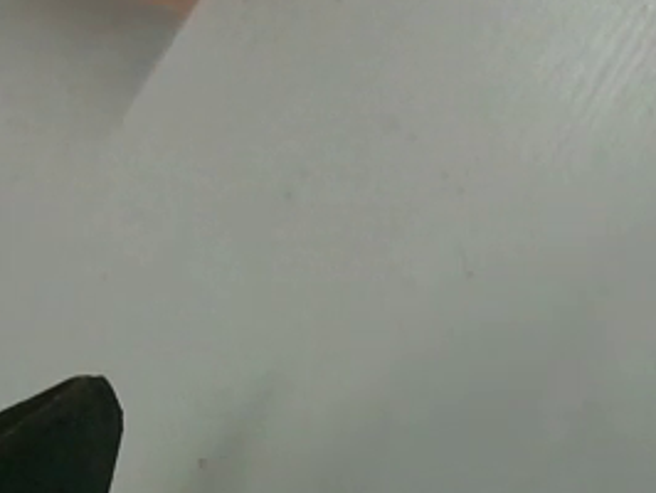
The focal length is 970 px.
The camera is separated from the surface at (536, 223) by 275mm.
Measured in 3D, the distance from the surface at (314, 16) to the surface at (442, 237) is 75mm.
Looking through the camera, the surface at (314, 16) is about 288mm away.
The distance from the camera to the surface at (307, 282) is 290mm.
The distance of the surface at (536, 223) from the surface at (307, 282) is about 70mm.
